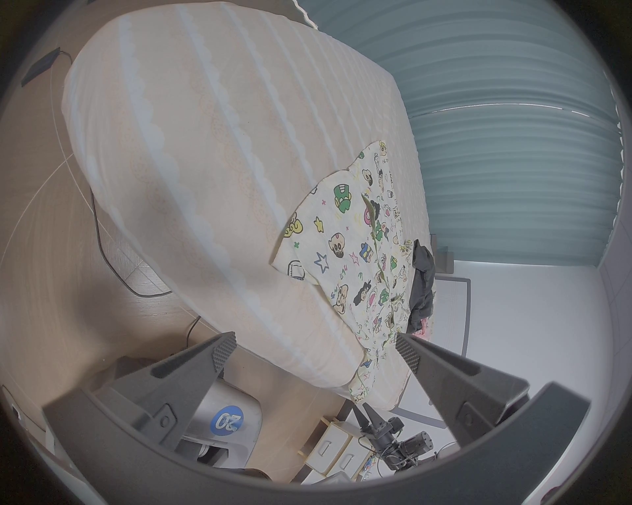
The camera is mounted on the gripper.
> What's the depth to the spot at x=221, y=301? (Unit: centimetres) Leave out the unit.
16.0
> Let me know the depth of the spot at x=323, y=257. (Unit: centimetres) Leave out the unit.
22.9
> Give the range difference of the spot at x=381, y=311 relative to the spot at x=241, y=137. (Unit: centimetres) Leave out the unit.
30.2
> In this picture, how far from the camera is the spot at x=244, y=246? (Unit: centimetres) Leave out the unit.
15.9
> The spot at x=406, y=392 is how far from the camera? (Unit: centimetres) Leave out the unit.
101.7
> Tell me how far into the scene the spot at x=464, y=323 sits, measured from the camera. (Unit: centimetres) Leave out the unit.
119.4
> How far is the spot at x=244, y=246 from the spot at x=221, y=301? (Unit: centimetres) Leave out the unit.
6.3
